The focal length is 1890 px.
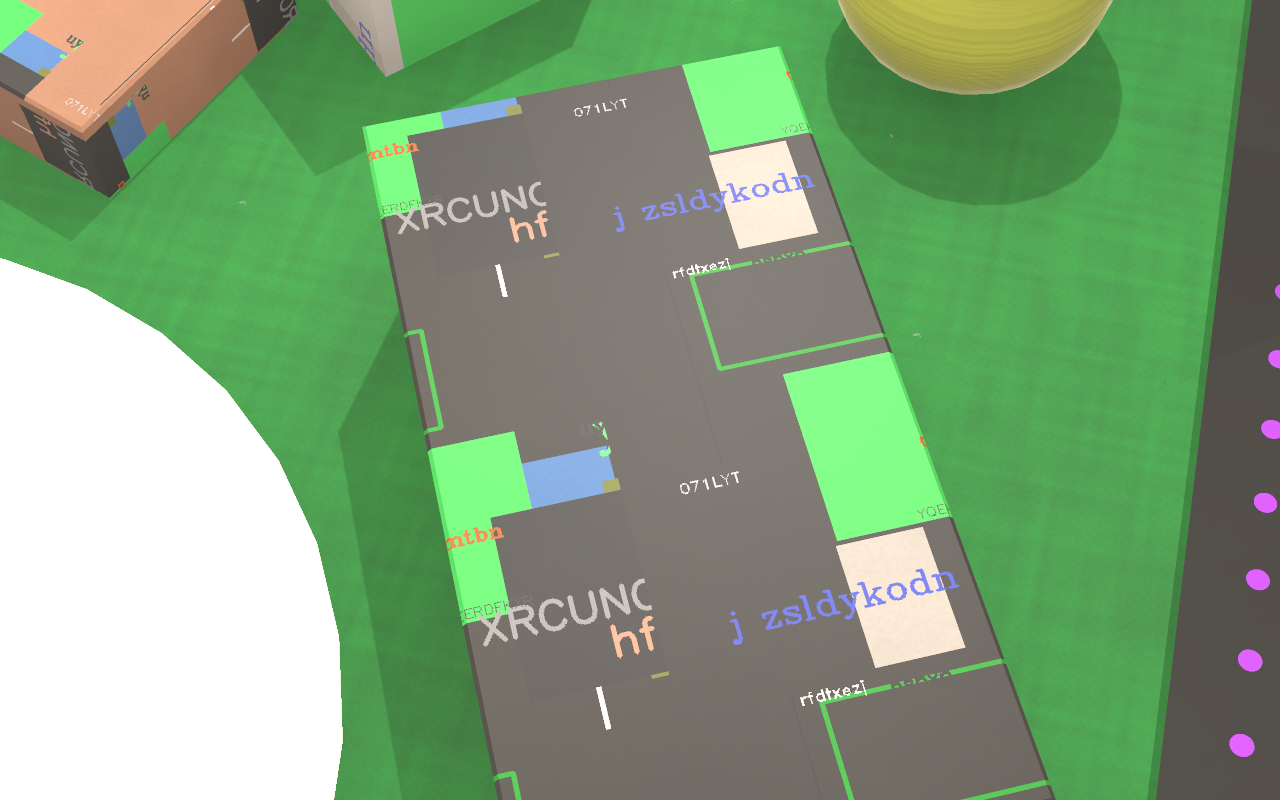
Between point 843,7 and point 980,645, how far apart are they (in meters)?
0.18

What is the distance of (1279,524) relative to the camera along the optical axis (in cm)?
113.8

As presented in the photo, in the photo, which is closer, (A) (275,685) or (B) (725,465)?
(B) (725,465)

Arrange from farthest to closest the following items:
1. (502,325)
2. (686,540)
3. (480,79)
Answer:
(480,79) > (502,325) > (686,540)

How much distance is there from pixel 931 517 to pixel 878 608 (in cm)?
2.0

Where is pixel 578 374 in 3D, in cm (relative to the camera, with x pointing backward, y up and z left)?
(-34.8, 0.5, 1.1)

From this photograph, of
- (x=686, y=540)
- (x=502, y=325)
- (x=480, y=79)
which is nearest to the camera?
(x=686, y=540)

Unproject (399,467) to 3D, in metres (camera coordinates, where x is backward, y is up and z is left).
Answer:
(-0.412, -0.015, 0.052)

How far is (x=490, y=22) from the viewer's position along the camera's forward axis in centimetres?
47.8

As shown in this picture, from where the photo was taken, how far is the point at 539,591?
0.33 metres

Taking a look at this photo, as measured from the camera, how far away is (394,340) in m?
0.43

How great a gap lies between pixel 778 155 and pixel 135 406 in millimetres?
147

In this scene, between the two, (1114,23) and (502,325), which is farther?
(1114,23)

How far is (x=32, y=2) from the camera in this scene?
452mm

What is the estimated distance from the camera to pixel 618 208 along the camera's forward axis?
1.209ft

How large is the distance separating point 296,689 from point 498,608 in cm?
6.3

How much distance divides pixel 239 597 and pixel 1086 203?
21.5 cm

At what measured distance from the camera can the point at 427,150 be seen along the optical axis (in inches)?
14.86

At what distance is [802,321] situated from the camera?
1.160ft

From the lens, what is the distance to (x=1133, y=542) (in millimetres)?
398

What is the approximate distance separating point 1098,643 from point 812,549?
0.09 meters

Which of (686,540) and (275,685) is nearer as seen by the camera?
(686,540)

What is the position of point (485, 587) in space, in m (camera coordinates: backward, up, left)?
(-0.326, -0.032, 0.027)
